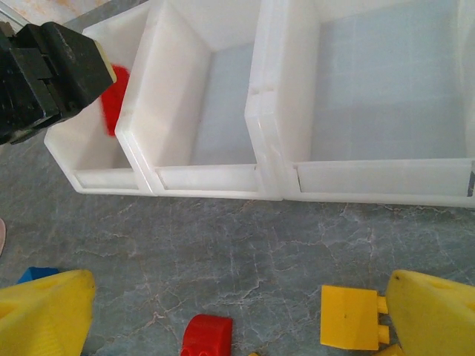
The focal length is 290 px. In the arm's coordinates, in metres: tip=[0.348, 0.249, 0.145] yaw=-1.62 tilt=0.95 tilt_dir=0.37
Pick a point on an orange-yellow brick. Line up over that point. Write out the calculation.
Orange-yellow brick: pixel (349, 317)
Where the gripper would land: (322, 287)
Error right in the picture ≈ 0.012 m
Error up in the picture ≈ -0.015 m
Picture right, in the arm's axes = (cos(yaw), sin(yaw)) = (cos(-1.62), sin(-1.62)) = (-0.049, -0.999)
Picture up, in the arm's axes = (-sin(yaw), cos(yaw)) = (0.999, -0.049)
Move = error right · picture right + error up · picture up = 0.012 · (-0.049, -0.999) + (-0.015) · (0.999, -0.049) = (-0.016, -0.011) m
Target = tip + move = (0.348, 0.249) + (-0.016, -0.011) = (0.332, 0.238) m
Distance to move = √((-0.016)² + (-0.011)²) = 0.019 m
Lined up before the move (within 0.02 m)? 0.019 < 0.02, so yes
